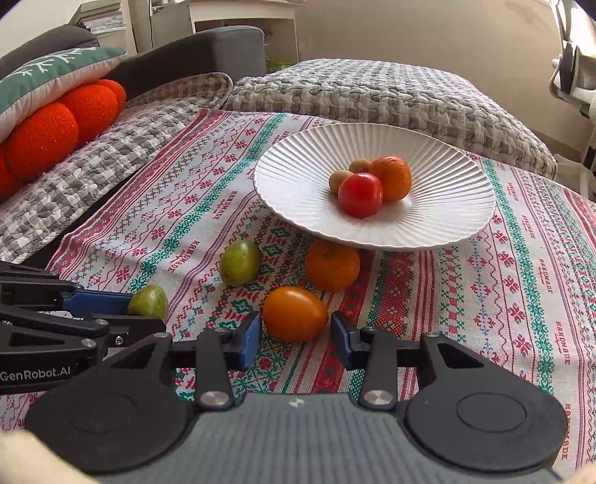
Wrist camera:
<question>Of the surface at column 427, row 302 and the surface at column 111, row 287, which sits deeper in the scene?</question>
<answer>The surface at column 111, row 287</answer>
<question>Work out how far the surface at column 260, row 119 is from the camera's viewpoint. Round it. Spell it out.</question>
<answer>Thirty-seven centimetres</answer>
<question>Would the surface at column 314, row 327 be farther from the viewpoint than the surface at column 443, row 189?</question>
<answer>No</answer>
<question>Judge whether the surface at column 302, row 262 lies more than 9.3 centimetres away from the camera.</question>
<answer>Yes</answer>
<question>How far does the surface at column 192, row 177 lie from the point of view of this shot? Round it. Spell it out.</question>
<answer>Thirty-one centimetres</answer>
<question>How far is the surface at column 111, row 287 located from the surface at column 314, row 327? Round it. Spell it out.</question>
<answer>Seventeen centimetres</answer>
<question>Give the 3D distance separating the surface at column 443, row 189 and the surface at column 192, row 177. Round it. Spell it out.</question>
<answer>Twenty-seven centimetres</answer>
